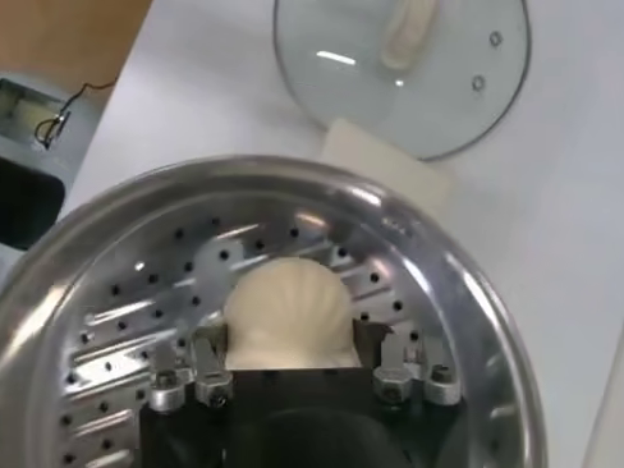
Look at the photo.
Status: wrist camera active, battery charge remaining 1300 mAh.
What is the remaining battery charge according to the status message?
The remaining battery charge is 1300 mAh.
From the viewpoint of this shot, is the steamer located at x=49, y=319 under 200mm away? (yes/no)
no
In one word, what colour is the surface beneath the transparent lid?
White
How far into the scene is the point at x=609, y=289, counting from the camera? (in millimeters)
481mm
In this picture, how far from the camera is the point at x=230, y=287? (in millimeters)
276mm
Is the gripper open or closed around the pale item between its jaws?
The gripper is open, with its jaws apart on either side of the pale item.
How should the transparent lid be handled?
It should be lifted gently by its handle and set down carefully to avoid chipping or cracking it.
